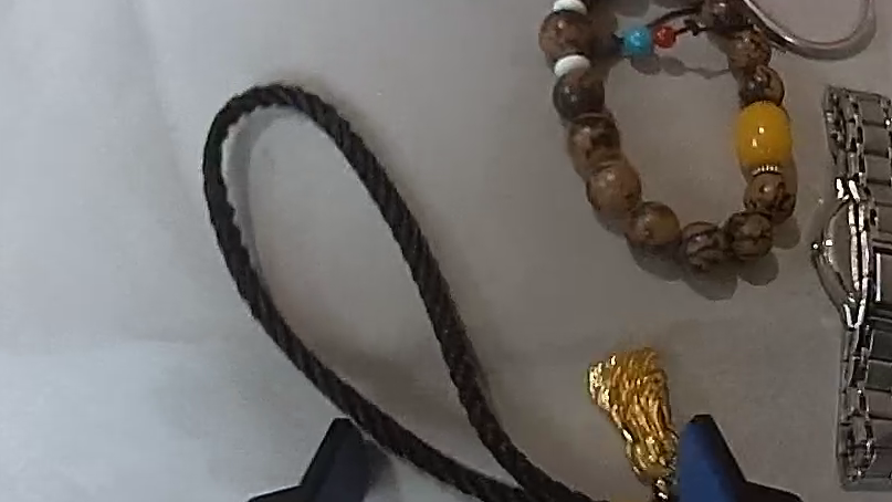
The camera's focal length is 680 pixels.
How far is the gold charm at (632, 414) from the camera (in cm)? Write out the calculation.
Actual span ≈ 2.6 cm
Endpoints: (622, 352), (644, 481)
Apparent span = √((644 - 622)² + (481 - 352)²) = 131 px
Depth = focal length · actual span / apparent span = 680 · 2.6 / 131 = 13.5 cm
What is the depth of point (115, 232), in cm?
13.0
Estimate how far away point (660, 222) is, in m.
0.134
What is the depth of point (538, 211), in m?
0.141
